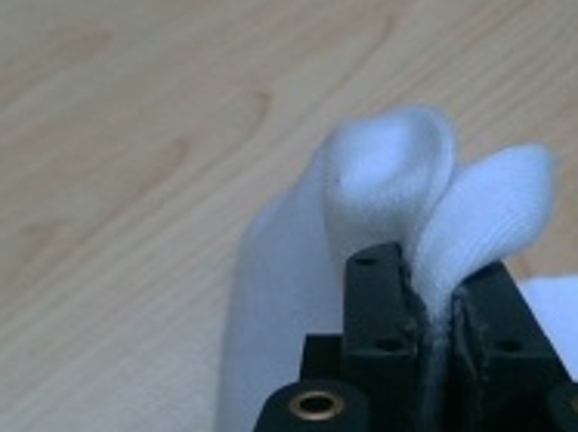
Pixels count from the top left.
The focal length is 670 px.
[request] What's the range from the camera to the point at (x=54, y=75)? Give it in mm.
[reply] The point at (x=54, y=75) sits about 234 mm away.
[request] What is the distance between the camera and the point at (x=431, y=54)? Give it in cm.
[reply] About 24.7 cm.
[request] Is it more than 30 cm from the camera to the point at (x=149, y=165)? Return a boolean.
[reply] false
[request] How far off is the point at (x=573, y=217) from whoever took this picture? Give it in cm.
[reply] The point at (x=573, y=217) sits about 20.2 cm away.
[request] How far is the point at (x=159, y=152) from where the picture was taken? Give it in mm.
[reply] It's 214 mm away.
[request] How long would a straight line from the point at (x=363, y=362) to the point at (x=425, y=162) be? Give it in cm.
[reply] Looks like 4.5 cm.
